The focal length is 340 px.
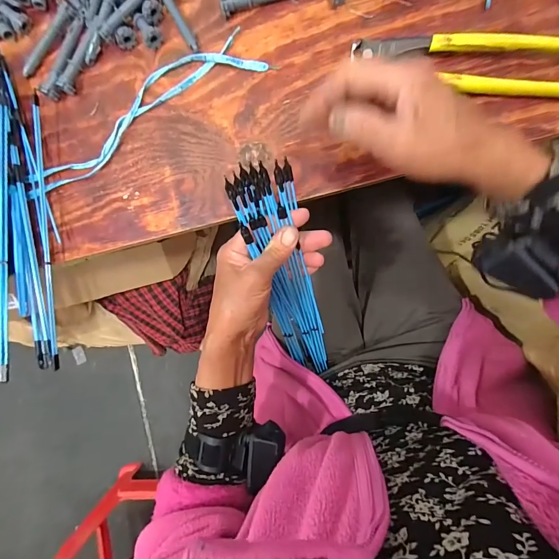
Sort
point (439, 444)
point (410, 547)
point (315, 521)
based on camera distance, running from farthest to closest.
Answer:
point (439, 444) > point (315, 521) > point (410, 547)

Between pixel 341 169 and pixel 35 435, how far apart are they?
1.551 metres

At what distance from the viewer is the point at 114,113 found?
0.393 metres

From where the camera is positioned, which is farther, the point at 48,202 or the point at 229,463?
the point at 48,202

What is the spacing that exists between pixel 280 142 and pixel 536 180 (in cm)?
23.0

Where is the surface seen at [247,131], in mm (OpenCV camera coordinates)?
(-34, -157, 365)

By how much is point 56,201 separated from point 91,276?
0.754 feet

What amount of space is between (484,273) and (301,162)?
200 mm

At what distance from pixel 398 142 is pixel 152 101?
0.287 m

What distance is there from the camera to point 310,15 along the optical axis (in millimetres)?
357

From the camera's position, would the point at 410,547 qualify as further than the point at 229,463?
No

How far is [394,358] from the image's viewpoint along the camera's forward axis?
49.0 centimetres

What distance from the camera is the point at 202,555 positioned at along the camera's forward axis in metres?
0.130

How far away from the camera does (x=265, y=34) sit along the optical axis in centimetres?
36.3

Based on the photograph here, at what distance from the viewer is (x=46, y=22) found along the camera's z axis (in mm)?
403

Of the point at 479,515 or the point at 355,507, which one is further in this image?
the point at 355,507

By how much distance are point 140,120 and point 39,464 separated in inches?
59.34

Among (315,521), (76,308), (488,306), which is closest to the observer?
(315,521)

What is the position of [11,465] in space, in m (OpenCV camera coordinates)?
(-1.018, 0.709, 1.305)

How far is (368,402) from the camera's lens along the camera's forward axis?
1.314 feet

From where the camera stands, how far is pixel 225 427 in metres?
0.341

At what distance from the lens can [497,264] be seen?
0.865ft

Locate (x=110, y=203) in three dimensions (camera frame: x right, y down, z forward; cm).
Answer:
(-19.3, -8.7, 39.3)
